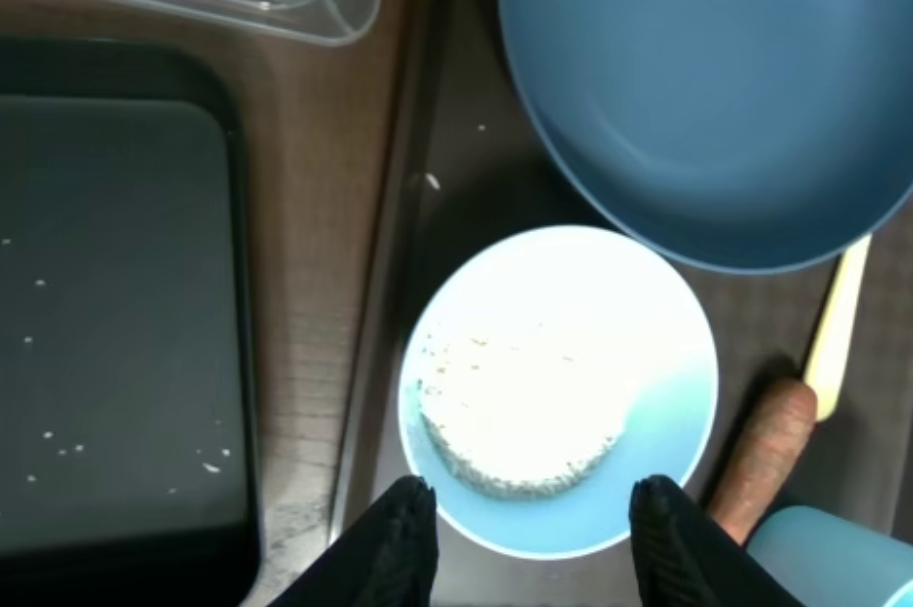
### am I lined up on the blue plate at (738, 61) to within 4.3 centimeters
no

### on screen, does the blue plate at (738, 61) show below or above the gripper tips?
above

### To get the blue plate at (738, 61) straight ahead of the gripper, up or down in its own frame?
up

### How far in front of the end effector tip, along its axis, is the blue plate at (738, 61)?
about 23.1 centimeters

